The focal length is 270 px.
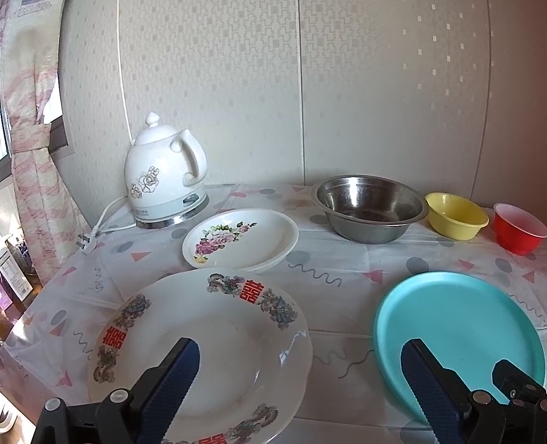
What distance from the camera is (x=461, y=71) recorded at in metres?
0.372

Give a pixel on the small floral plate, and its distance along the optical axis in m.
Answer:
(241,240), 0.381 m

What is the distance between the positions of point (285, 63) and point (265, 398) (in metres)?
0.514

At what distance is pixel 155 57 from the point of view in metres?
0.452

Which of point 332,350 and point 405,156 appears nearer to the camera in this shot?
point 332,350

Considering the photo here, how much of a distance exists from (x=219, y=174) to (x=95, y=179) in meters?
0.379

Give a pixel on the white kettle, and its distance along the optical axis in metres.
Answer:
[166, 179], 0.417 metres

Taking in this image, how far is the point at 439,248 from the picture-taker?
329 mm

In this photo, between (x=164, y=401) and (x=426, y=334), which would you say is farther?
(x=426, y=334)

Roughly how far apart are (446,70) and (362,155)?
266 millimetres

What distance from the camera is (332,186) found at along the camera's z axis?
0.432 meters

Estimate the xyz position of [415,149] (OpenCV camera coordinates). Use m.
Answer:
(0.283, -0.160, 0.478)

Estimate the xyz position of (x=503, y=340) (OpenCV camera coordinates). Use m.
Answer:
(0.241, 0.115, 0.179)

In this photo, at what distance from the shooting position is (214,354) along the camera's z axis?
21.3 centimetres

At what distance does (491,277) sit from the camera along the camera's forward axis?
0.867 feet

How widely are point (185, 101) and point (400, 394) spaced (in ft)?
1.942

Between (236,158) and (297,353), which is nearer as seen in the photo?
(297,353)

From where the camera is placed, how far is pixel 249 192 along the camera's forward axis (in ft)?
1.743

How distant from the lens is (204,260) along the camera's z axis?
13.45 inches
